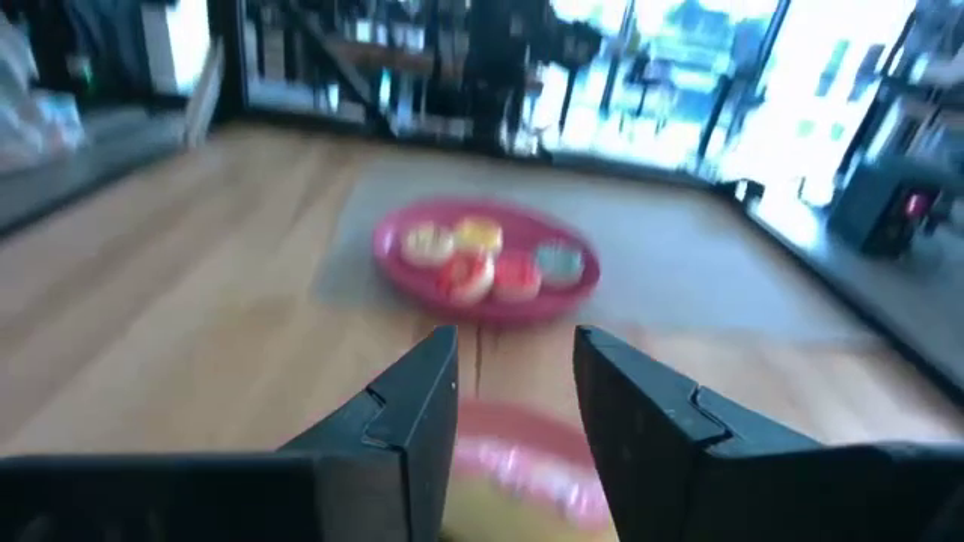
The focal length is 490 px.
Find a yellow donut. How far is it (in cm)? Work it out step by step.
Location: (476, 231)
Edges: (454, 232), (502, 237)
Span in the image = √((502 - 454)² + (237 - 232)²) = 48 px
Actual span ≈ 4.5 cm
Distance from the camera = focal length · actual span / span in the image = 490 · 4.5 / 48 = 45.9 cm
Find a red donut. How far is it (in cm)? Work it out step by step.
Location: (517, 270)
Edges: (494, 277), (541, 277)
Span in the image = 541 - 494 = 47 px
Actual span ≈ 4.0 cm
Distance from the camera = focal length · actual span / span in the image = 490 · 4.0 / 47 = 41.7 cm
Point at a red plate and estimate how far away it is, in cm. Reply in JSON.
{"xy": [530, 228], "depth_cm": 49.4}
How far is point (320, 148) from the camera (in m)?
0.672
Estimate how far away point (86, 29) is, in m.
0.660
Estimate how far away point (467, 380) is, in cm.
31.6
